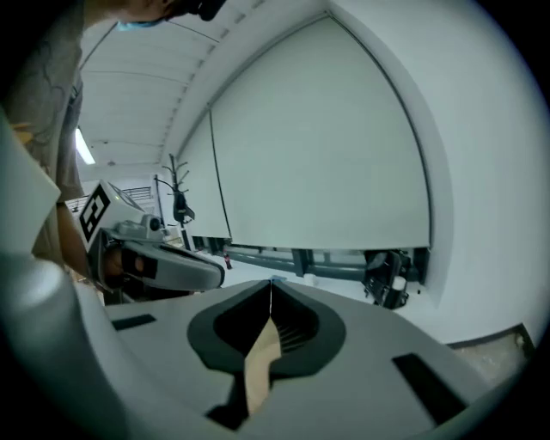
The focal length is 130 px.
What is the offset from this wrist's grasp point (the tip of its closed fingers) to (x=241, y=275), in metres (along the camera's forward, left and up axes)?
(1.196, 0.326, -0.565)

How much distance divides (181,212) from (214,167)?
70.6cm

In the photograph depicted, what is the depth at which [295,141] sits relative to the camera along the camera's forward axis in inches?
32.25

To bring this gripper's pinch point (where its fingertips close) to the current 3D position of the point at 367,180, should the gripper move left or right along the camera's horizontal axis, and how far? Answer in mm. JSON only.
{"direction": "right", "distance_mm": 528}

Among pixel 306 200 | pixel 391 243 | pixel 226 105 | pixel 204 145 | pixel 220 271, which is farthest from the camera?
pixel 204 145

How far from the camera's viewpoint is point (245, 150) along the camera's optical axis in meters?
1.115

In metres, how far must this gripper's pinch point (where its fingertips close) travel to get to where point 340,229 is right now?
0.778

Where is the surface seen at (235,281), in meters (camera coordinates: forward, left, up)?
(1.272, 0.404, -0.678)

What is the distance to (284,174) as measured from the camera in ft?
3.041

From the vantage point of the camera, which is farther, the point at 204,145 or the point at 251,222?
the point at 204,145

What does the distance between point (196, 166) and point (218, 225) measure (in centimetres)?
104.9

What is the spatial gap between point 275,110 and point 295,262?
1249mm

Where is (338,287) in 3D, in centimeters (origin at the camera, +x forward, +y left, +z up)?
(80.7, -46.4, -49.9)

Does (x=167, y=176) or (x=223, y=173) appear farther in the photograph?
(x=167, y=176)

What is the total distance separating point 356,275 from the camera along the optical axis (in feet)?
2.704

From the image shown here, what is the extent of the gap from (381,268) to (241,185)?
129.0cm

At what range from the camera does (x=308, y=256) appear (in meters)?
1.131

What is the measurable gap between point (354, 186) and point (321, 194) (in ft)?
0.668

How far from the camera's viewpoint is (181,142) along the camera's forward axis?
6.609 ft

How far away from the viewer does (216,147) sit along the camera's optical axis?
1396mm

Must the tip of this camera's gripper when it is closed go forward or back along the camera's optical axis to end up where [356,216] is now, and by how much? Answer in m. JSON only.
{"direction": "forward", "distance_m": 0.580}

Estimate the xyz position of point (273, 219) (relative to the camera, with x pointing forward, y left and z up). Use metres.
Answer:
(1.065, -0.005, -0.016)

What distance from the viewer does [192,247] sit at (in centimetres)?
266.4

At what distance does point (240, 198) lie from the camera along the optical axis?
127.7 cm

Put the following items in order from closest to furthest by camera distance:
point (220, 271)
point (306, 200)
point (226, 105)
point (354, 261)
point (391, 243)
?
1. point (220, 271)
2. point (391, 243)
3. point (306, 200)
4. point (354, 261)
5. point (226, 105)

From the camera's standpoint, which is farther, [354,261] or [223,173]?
[223,173]

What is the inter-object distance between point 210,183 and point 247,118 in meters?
0.965
